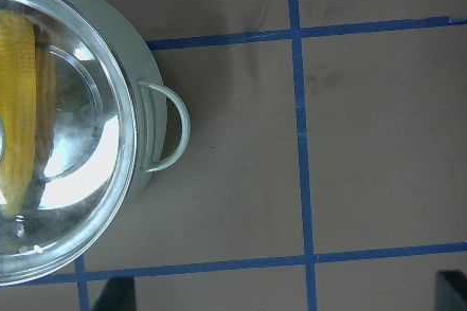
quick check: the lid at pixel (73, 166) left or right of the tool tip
left

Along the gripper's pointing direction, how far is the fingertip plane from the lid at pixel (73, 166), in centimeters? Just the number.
24.2

